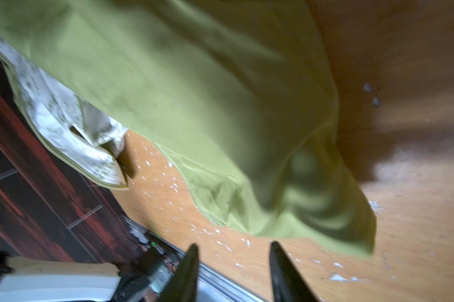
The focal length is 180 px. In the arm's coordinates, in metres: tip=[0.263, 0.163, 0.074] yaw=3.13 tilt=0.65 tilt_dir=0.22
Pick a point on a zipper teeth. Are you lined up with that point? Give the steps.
Zipper teeth: at (121, 188)
Going straight down, the gripper lands at: (230, 252)
Offset right in the picture ≈ -0.264 m
Offset up in the picture ≈ -0.136 m (measured parallel to the ground, though from here the point appears above the landing spot)
Picture right, in the arm's axes = (cos(yaw), sin(yaw)) = (cos(3.13), sin(3.13)) = (-1.000, 0.012)
Picture up, in the arm's axes = (-sin(yaw), cos(yaw)) = (-0.012, -1.000)
Move = offset right × picture right + offset up × picture up = -0.264 × (-1.000, 0.012) + (-0.136) × (-0.012, -1.000) = (0.266, 0.133) m
New position = tip + move = (0.263, 0.163) + (0.266, 0.133) = (0.529, 0.296) m
Length of the move = √(0.266² + 0.133²) = 0.297 m
Lined up (within 0.02 m)? 0.297 ≥ 0.02, so no
